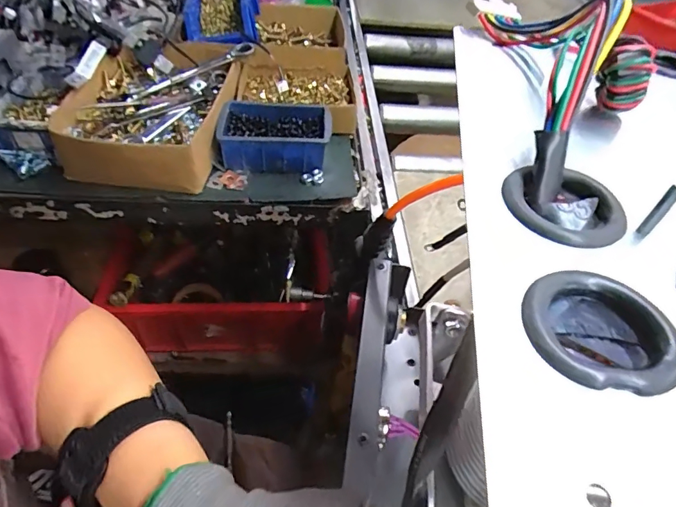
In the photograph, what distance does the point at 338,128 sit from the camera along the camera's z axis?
2.180 ft

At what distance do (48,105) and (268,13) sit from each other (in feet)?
1.312

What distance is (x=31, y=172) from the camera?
534 millimetres

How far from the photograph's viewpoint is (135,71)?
659 millimetres

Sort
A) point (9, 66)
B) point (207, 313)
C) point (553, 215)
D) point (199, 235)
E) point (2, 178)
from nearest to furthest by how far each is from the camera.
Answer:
point (553, 215), point (2, 178), point (9, 66), point (207, 313), point (199, 235)

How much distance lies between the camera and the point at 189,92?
63.4 centimetres

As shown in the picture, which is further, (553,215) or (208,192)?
(208,192)

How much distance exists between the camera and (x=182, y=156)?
0.510m

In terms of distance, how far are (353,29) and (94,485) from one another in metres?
0.991

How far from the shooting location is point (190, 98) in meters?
0.631

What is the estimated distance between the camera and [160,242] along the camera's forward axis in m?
0.932

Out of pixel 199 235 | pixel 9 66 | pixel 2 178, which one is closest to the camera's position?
pixel 2 178

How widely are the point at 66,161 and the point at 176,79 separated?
0.187m

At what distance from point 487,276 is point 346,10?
107.7 centimetres

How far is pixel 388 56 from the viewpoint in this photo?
996mm

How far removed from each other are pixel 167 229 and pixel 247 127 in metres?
0.382

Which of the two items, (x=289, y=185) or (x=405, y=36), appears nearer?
(x=289, y=185)

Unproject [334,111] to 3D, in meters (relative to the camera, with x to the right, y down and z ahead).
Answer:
(-0.005, -0.199, 0.646)

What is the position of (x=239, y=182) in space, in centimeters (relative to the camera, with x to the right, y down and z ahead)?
(-12.7, -9.1, 58.6)

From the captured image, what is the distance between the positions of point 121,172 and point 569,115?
0.500 meters

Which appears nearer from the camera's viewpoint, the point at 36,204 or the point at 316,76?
the point at 36,204

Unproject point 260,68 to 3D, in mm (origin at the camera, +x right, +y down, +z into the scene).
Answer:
(-121, -289, 714)

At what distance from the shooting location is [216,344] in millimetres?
861
